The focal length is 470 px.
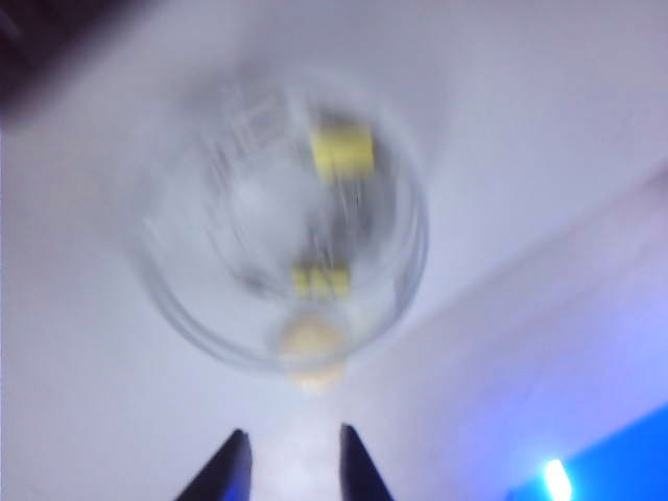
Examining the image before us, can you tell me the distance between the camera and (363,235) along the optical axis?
8.56 inches

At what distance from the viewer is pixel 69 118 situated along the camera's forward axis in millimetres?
215

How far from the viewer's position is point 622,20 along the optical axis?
0.190 meters

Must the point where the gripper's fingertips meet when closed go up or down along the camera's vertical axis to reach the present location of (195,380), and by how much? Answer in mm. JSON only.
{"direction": "down", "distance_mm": 28}

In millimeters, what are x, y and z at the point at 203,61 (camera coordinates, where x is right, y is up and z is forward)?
(-60, 82, 205)

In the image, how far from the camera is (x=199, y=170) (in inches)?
8.51

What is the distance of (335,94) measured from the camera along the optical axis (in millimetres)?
204

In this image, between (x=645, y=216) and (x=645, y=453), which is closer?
(x=645, y=216)

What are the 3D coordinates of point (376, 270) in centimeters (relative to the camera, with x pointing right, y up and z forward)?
(1.6, -0.9, 22.1)

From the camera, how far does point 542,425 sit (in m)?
0.299

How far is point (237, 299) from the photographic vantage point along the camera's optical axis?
22.9 centimetres

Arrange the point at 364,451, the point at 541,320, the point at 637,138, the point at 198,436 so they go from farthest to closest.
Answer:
the point at 541,320, the point at 198,436, the point at 637,138, the point at 364,451

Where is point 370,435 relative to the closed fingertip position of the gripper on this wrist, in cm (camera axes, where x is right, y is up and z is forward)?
(2.7, -8.2, 21.5)

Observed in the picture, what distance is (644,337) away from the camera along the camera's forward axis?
0.919 ft

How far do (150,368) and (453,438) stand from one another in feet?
0.625

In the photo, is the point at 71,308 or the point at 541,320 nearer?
the point at 71,308

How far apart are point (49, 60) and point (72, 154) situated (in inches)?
1.67

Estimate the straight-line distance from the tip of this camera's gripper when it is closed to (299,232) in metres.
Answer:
0.133

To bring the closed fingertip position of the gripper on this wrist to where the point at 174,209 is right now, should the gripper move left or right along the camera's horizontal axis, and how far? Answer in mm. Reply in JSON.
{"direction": "left", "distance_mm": 69}

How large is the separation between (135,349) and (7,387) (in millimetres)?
77

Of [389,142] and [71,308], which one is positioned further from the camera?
[71,308]

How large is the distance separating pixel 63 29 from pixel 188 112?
5.5 cm

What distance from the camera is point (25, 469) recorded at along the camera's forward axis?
0.265m

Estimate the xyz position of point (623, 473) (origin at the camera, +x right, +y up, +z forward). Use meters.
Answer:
(0.177, -0.140, 0.299)

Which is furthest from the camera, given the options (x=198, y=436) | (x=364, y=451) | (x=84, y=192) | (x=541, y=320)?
(x=541, y=320)

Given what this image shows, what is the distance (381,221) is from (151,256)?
11.1 cm

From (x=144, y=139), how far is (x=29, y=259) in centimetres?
8.5
